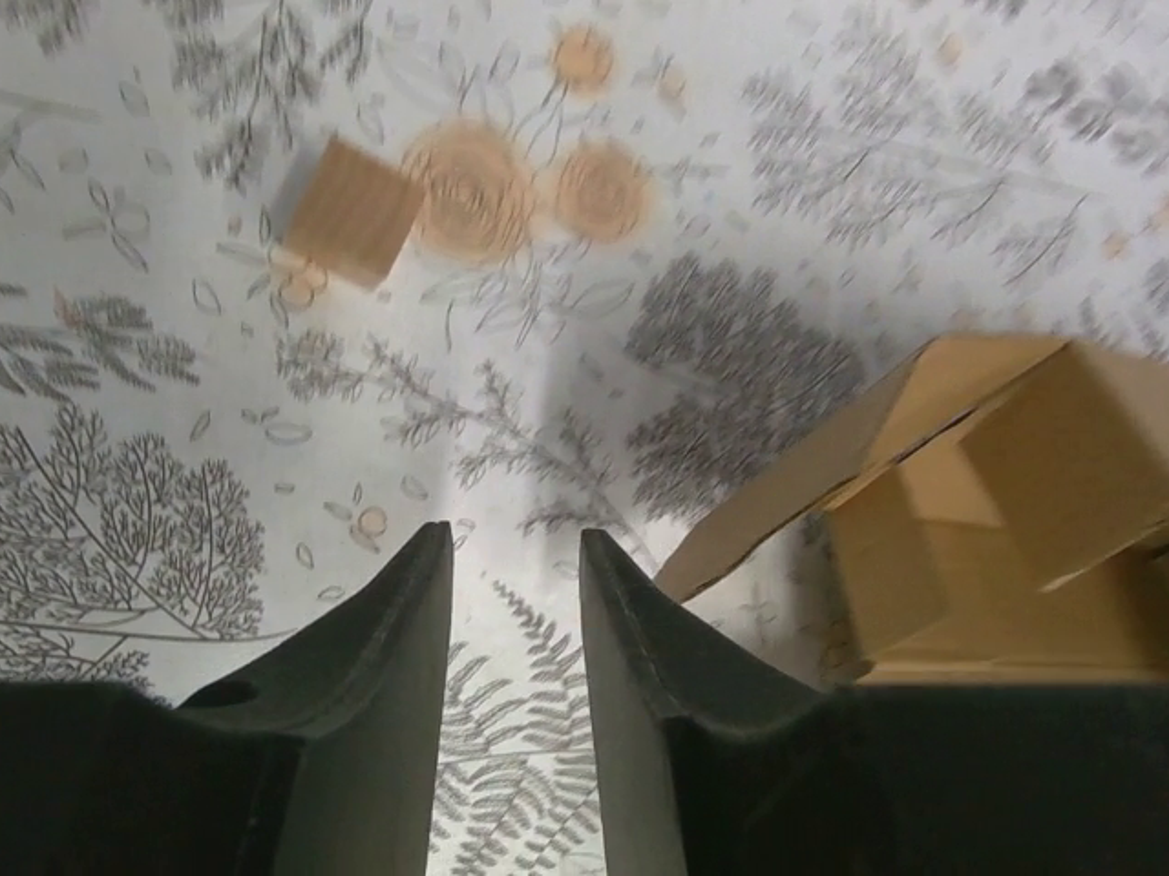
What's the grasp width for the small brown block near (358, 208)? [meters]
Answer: Probably around 0.024 meters.
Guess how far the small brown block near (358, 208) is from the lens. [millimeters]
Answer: I'd say 182 millimeters.
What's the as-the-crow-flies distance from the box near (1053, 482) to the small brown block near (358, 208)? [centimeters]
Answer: Straight line: 17.5 centimeters.
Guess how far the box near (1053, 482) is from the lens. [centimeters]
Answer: Around 18.4 centimeters.
